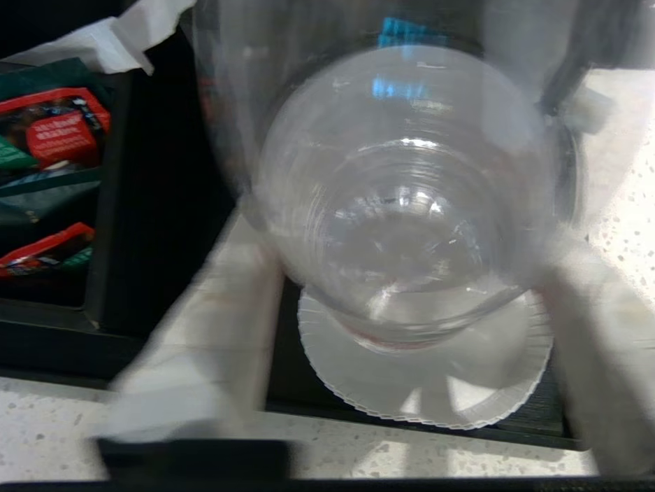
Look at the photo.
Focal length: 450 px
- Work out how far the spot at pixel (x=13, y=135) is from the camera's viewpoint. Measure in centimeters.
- Roughly 15.7 cm.
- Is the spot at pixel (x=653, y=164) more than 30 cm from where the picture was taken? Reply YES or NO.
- NO
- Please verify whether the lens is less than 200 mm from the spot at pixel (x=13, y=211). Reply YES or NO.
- YES
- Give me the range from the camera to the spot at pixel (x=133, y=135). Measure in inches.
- Close to 6.0 in.
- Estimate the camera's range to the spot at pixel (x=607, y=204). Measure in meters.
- About 0.202 m.
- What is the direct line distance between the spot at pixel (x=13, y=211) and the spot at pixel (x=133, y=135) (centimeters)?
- It comes to 4.8 cm.
